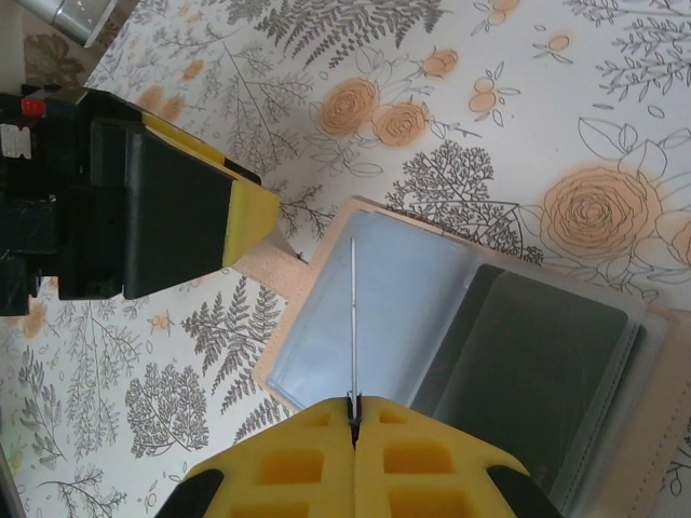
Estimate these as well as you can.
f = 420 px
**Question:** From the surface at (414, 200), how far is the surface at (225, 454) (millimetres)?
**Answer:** about 159 millimetres

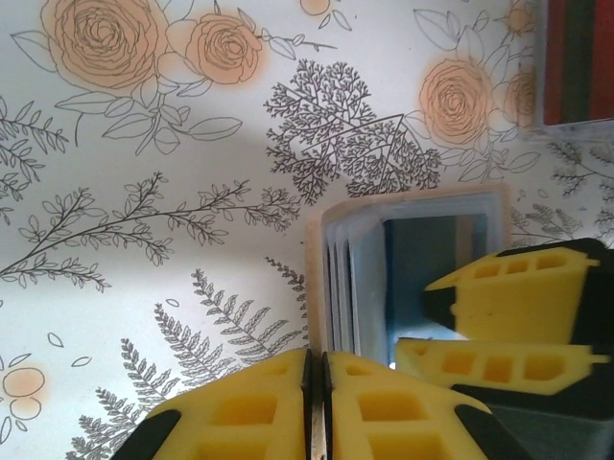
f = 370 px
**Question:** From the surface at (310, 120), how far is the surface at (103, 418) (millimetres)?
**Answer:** about 144 millimetres

